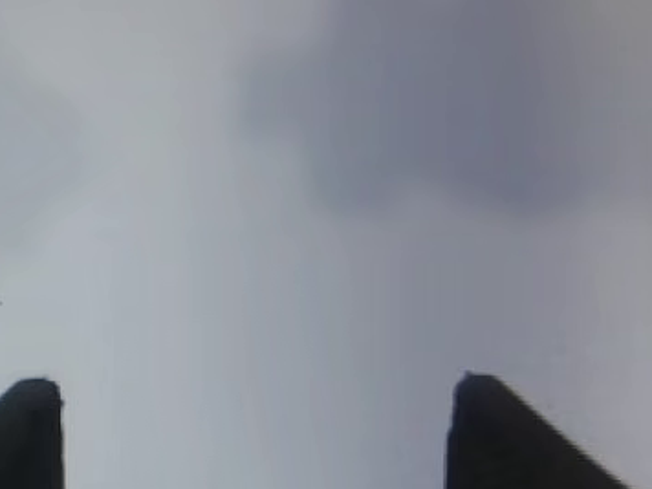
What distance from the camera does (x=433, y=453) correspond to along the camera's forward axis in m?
0.266

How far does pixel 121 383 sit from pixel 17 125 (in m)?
0.079

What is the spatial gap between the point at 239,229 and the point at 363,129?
46mm

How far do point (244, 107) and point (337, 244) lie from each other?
0.047m

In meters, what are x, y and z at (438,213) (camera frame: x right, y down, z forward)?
(0.032, -0.009, 0.262)

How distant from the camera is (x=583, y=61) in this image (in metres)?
0.264

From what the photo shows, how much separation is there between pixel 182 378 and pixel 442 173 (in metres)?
0.094

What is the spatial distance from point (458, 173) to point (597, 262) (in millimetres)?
48

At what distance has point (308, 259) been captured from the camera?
258 mm

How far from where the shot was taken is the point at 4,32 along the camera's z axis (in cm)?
24.2

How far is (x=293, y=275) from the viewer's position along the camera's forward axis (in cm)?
25.7

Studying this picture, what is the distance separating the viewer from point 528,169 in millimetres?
264

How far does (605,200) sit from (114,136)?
14.1cm

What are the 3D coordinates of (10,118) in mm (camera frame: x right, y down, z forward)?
(-88, -35, 244)

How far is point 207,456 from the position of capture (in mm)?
258

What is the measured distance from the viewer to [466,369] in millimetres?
266

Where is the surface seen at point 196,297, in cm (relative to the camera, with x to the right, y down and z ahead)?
(-3.7, 1.5, 25.4)

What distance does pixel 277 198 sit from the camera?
25.5 cm
